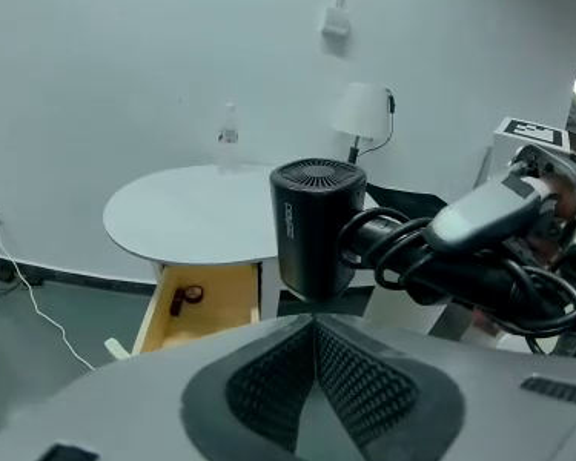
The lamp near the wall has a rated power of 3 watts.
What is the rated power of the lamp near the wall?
3 watts.
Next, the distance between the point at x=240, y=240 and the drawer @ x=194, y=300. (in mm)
247
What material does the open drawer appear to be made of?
The open drawer appears to be made of wood.
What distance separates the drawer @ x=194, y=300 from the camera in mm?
572
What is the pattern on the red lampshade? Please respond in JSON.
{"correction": "The lampshade is white, not red.", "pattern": "none visible"}
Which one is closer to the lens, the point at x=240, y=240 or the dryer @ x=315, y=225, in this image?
dryer @ x=315, y=225
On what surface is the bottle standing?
The bottle is standing on a white tabletop with a rounded edge.
